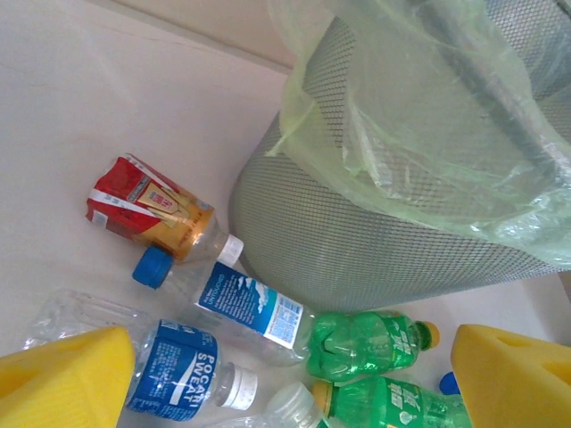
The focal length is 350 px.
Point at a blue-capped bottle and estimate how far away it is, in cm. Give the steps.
Location: (225, 302)
Edges: (139, 261), (307, 343)
Apparent span = √((307 − 139)² + (343 − 261)²) = 187 px
Physical span ≈ 15.8 cm
Distance = focal length × physical span / apparent span = 350 × 15.8 / 187 = 29.6 cm
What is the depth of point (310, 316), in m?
0.33
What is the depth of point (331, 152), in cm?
20.1
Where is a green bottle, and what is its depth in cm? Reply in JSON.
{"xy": [376, 401], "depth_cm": 31.2}
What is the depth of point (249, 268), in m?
0.35
